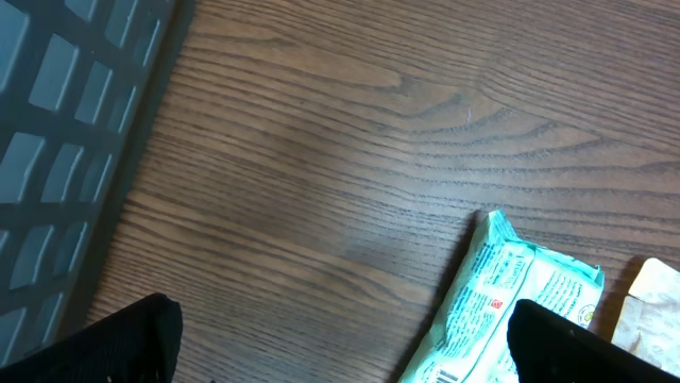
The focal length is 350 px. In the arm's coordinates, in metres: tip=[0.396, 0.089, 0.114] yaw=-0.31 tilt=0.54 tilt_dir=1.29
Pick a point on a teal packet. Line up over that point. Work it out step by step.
Teal packet: at (513, 270)
Going straight down, the gripper lands at: (342, 263)
Gap right in the picture: about 0.091 m
Gap up in the picture: about 0.001 m
Picture right, in the arm's axes = (cos(yaw), sin(yaw)) = (cos(-0.31), sin(-0.31)) = (0.952, -0.305)
Picture up, in the arm's axes = (-sin(yaw), cos(yaw)) = (0.305, 0.952)
Move = gap right * picture right + gap up * picture up = 0.091 * (0.952, -0.305) + 0.001 * (0.305, 0.952) = (0.087, -0.027) m
New position = tip + move = (0.396, 0.089) + (0.087, -0.027) = (0.483, 0.062) m
Length of the move = sqrt(0.087^2 + (-0.027)^2) = 0.091 m
Lined up already (within 0.02 m)? 0.091 >= 0.02, so no
